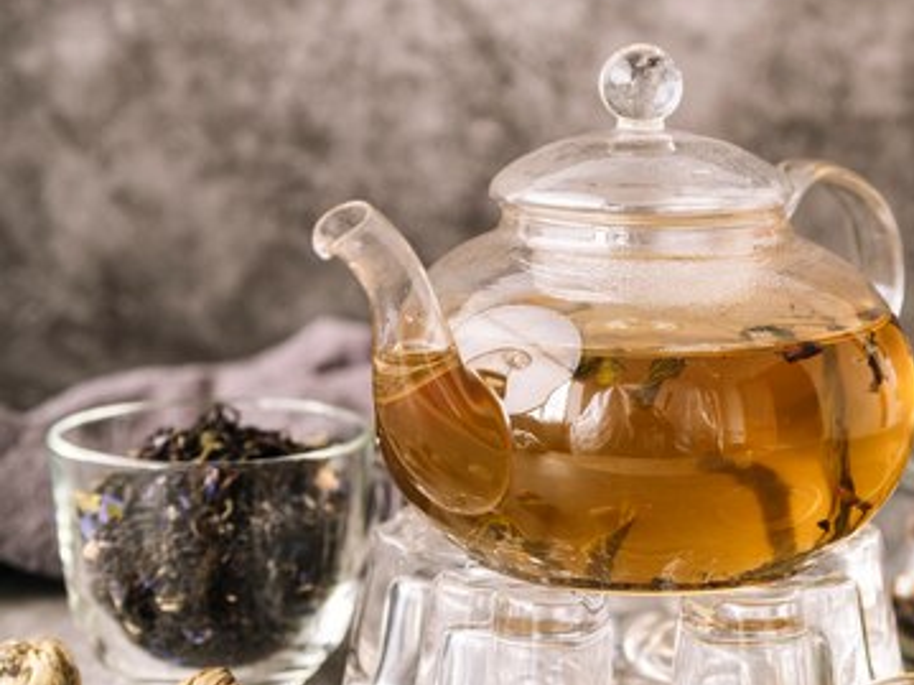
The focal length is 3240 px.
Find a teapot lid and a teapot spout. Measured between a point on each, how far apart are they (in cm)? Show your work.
Teapot lid: pixel (640, 156), depth ≈ 78.1 cm
Teapot spout: pixel (421, 375), depth ≈ 75.7 cm
Gap across the image ≈ 7.3 cm
Depth gap = 78.1 − 75.7 = 2.4 cm
Distance = √(gap across the image² + depth gap²) = √(7.3² + 2.4²) = 7.7 cm
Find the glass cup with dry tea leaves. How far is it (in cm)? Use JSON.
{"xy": [212, 536], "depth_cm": 83.5}
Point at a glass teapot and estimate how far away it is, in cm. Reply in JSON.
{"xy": [640, 360], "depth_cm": 73.8}
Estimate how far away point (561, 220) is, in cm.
77.2
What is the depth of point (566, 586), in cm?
76.1
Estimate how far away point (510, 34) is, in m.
1.108
